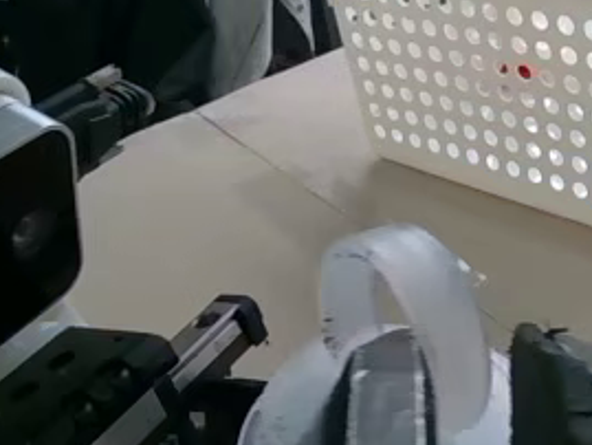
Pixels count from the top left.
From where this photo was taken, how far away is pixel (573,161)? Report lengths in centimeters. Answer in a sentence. The z-distance from the camera to pixel (573,161) is 39.8 cm.
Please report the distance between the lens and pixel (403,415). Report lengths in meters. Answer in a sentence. In this image, the depth of pixel (403,415) is roughly 0.073 m.
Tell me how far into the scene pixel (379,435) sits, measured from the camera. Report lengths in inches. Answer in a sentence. Seen from the camera, pixel (379,435) lies at a depth of 2.8 in.
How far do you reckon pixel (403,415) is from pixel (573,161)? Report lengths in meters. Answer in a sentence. The estimated distance from pixel (573,161) to pixel (403,415) is 0.349 m.
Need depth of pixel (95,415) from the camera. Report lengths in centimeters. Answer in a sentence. The estimated depth of pixel (95,415) from the camera is 16.2 cm.
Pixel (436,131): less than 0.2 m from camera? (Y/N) N
